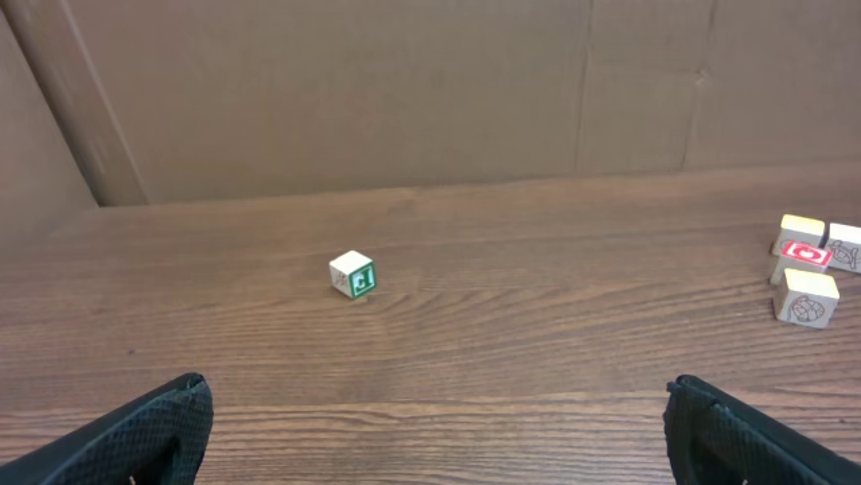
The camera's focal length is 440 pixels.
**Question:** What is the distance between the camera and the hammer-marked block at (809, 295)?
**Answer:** ~31.5cm.

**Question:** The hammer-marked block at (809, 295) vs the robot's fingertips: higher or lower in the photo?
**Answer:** Higher.

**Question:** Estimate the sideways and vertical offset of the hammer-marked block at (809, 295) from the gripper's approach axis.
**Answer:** Right: 27.5cm, down: 10.0cm.

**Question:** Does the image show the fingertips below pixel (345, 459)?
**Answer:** No.

